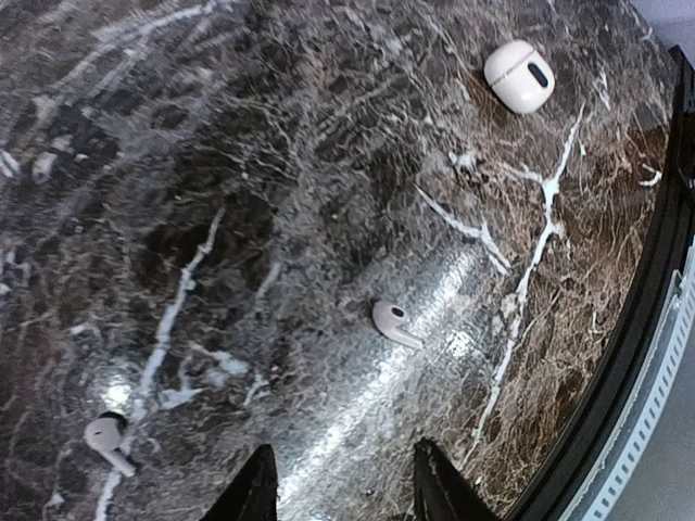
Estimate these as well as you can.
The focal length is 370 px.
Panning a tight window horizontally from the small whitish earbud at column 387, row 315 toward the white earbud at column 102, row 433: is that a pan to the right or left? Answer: left
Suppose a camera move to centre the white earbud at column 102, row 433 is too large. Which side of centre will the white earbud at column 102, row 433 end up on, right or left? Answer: right
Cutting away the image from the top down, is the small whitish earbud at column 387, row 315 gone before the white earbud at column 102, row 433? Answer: yes
